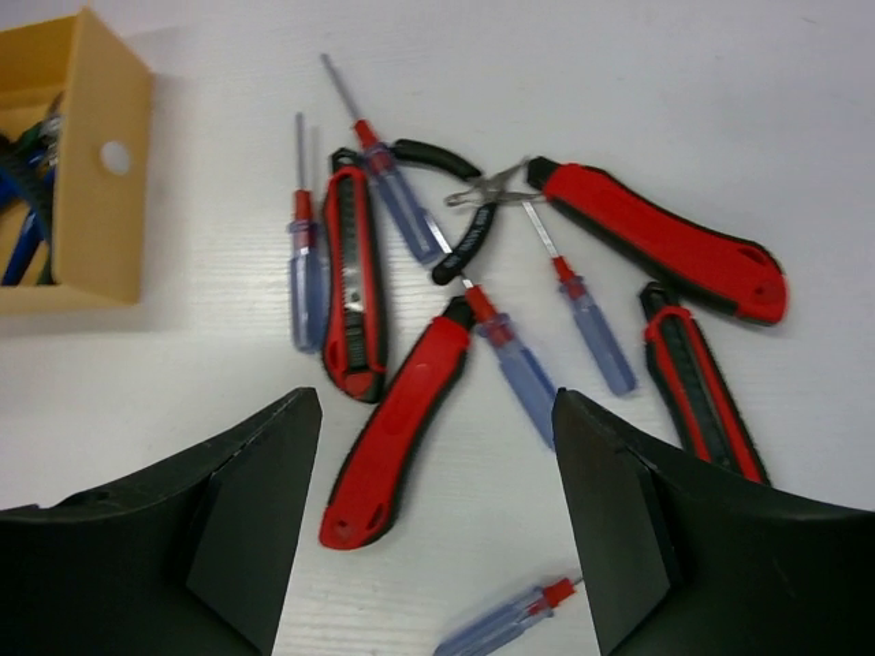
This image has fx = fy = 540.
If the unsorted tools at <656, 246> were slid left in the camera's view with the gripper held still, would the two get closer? yes
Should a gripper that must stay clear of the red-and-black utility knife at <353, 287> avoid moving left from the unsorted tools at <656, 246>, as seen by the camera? yes
